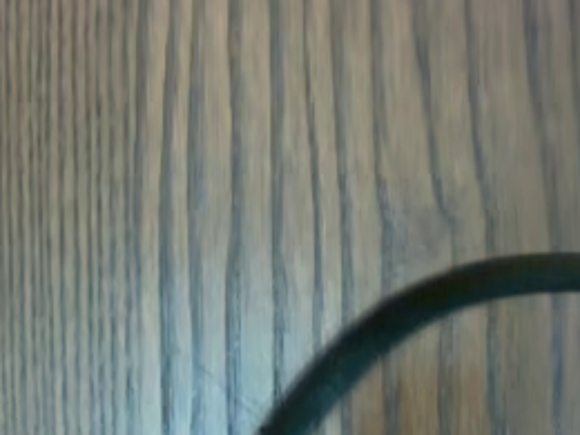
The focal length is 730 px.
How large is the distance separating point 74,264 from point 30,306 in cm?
1.6

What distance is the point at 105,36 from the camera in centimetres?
17.3

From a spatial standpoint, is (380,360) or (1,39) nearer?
(380,360)

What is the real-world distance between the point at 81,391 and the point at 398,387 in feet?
0.241

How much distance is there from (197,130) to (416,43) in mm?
51

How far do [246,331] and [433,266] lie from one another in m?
0.043

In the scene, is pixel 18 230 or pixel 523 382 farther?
pixel 18 230

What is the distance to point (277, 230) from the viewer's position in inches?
6.32

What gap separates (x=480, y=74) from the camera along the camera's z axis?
0.512ft

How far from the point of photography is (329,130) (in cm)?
16.1

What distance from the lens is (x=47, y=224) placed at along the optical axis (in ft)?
0.561

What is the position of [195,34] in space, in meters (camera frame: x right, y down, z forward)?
(-0.022, -0.042, 0.169)

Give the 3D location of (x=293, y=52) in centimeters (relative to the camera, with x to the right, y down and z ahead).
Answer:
(0.0, -3.6, 16.4)

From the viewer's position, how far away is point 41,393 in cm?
16.7

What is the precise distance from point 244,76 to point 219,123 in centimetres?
1.2

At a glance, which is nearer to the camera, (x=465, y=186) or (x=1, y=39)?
(x=465, y=186)

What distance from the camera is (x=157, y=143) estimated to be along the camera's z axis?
0.168 m

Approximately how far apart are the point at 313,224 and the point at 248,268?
1.7cm

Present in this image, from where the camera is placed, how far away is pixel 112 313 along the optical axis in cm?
16.6

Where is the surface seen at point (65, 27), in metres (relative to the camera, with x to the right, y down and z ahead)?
(-0.054, -0.045, 0.175)

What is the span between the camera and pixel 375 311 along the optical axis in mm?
155
